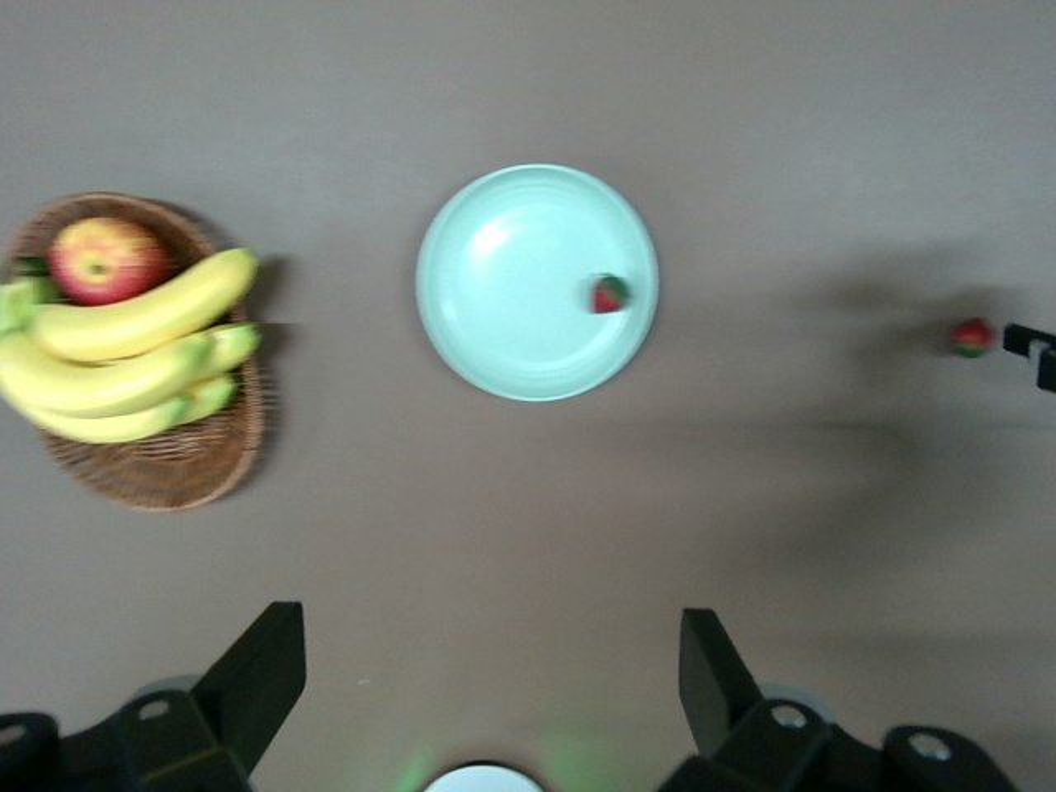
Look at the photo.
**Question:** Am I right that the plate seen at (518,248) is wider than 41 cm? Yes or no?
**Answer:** No

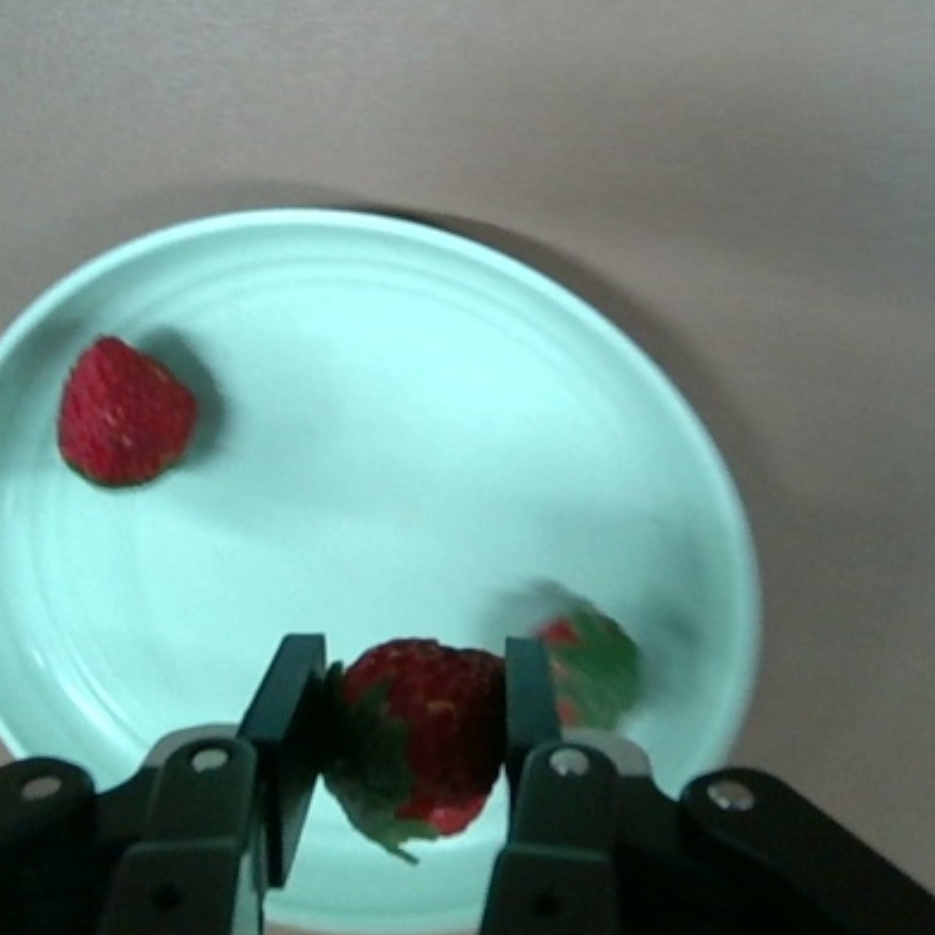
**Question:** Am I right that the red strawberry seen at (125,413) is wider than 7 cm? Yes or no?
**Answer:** No

